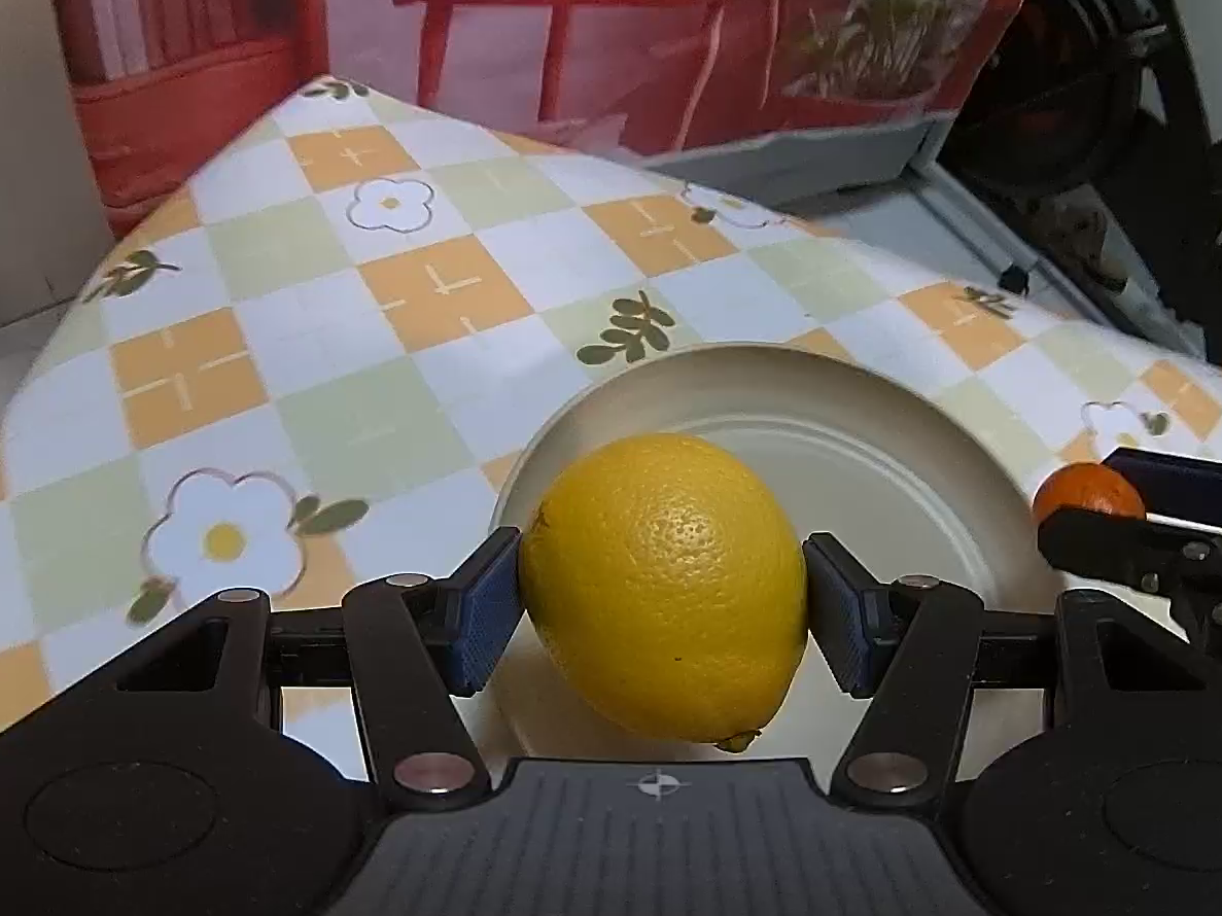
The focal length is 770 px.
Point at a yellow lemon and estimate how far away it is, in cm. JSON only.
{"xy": [661, 558], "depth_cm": 12.4}
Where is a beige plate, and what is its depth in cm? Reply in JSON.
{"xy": [861, 460], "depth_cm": 28.3}
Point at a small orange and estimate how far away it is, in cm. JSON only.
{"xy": [1101, 488], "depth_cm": 18.9}
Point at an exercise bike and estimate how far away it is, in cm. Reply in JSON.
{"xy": [1049, 121], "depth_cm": 116.8}
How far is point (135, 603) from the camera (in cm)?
19.1
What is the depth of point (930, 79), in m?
1.091
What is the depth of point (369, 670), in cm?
7.8
